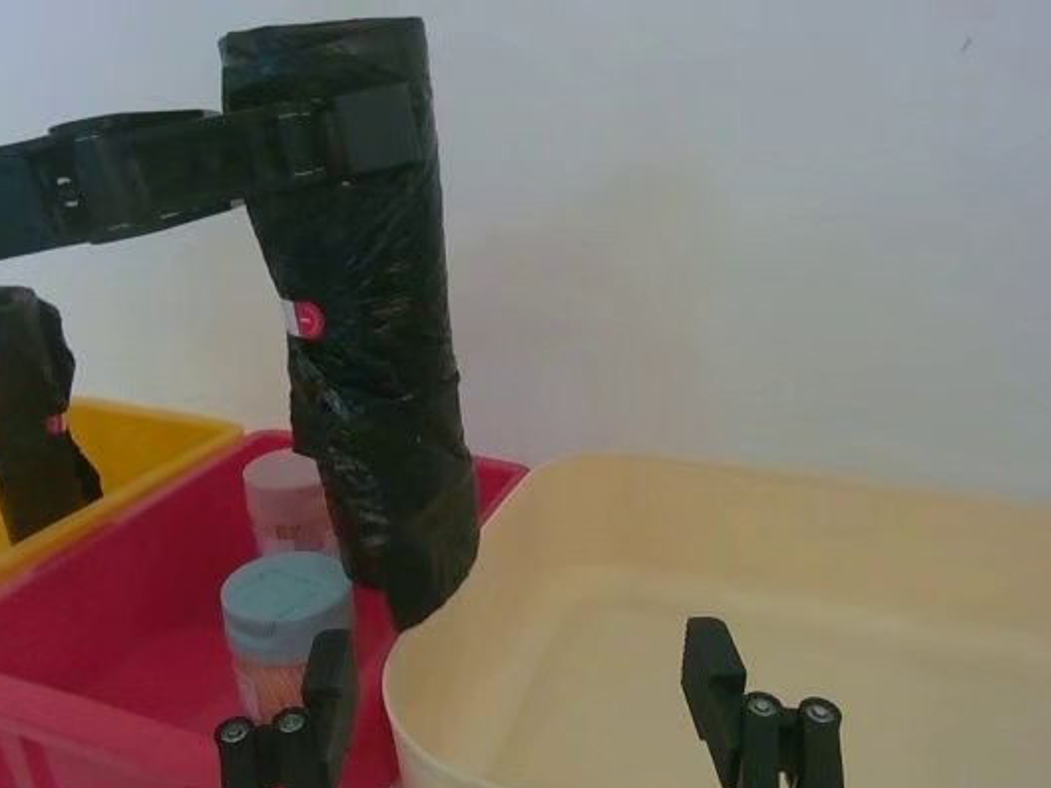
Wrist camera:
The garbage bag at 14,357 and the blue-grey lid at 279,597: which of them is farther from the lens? the garbage bag
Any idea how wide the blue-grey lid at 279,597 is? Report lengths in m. 0.047m
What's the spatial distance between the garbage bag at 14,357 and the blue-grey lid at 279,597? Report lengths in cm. 23.0cm
